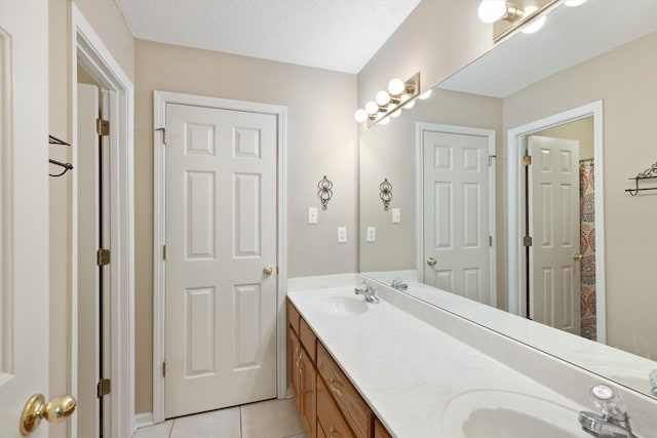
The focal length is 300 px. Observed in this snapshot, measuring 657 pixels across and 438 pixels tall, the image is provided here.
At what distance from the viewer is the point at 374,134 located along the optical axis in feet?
7.02

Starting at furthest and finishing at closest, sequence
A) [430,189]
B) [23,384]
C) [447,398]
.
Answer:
[430,189], [447,398], [23,384]

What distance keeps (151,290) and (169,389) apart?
65 cm

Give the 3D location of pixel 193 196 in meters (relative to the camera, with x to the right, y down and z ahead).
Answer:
(-0.88, -0.15, 1.96)

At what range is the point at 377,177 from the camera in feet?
6.95

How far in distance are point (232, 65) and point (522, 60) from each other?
68.0 inches

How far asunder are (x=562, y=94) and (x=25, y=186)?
4.65 ft

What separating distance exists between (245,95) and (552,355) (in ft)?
6.99

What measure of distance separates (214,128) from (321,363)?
1586 millimetres

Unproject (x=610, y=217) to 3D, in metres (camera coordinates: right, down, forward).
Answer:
(0.79, 0.00, 0.85)

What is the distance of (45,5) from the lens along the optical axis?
0.66m

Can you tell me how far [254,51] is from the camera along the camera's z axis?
2025mm

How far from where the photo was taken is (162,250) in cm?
190

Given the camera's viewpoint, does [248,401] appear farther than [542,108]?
Yes

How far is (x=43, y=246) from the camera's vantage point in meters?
0.64

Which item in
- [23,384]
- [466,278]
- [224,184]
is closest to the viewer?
[23,384]

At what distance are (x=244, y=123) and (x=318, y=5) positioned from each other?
0.85 meters

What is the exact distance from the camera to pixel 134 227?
1839 mm

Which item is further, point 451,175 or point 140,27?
point 140,27

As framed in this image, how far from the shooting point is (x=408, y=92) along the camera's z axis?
1.72 metres

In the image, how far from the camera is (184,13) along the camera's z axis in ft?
5.45

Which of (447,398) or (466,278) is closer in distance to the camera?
(447,398)

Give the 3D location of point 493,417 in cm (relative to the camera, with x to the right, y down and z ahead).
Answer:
(47, 56, 85)
